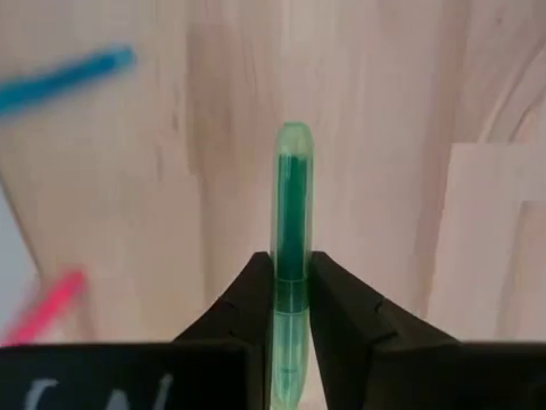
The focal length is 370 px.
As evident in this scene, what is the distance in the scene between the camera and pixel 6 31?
0.569ft

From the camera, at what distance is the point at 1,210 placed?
192mm

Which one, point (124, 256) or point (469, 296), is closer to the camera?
point (124, 256)

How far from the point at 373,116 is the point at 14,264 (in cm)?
21.0

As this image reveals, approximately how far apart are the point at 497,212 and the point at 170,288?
19.8 centimetres

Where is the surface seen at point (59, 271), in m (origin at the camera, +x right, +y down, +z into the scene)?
(-0.127, 0.040, 0.213)

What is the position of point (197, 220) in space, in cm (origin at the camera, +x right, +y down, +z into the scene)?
(-4.3, 0.9, 20.8)

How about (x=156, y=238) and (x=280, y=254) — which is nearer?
(x=280, y=254)

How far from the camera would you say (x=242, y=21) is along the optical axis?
0.587 feet

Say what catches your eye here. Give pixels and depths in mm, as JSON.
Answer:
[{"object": "pink marker", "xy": [46, 308], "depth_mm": 216}, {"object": "green marker", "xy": [289, 216], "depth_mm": 100}, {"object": "blue marker", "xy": [46, 83], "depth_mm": 179}]

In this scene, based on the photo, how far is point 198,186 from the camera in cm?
20.3

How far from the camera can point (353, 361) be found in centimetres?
6.9

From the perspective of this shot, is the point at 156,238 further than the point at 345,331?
Yes

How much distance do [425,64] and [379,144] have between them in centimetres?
4.5

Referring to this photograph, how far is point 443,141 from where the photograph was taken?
0.203 m

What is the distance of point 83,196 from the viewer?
7.89 inches

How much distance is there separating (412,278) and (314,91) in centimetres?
12.7

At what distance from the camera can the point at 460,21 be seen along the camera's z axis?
0.185m
